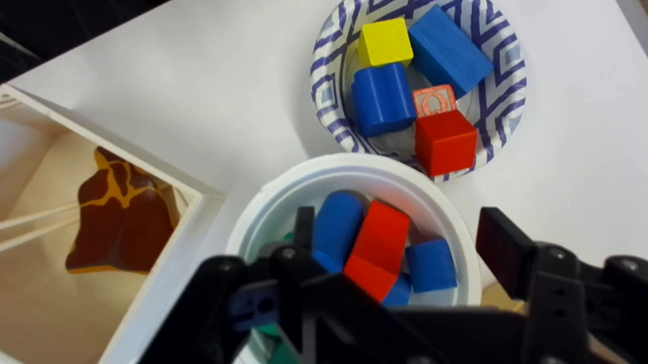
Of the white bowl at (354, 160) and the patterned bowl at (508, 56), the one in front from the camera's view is the white bowl.
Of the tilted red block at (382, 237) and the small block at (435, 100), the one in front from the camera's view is the tilted red block.
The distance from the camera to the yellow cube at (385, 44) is 25.3 centimetres.
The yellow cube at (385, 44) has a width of 3.8 centimetres.
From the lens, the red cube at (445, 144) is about 23.0 centimetres away.
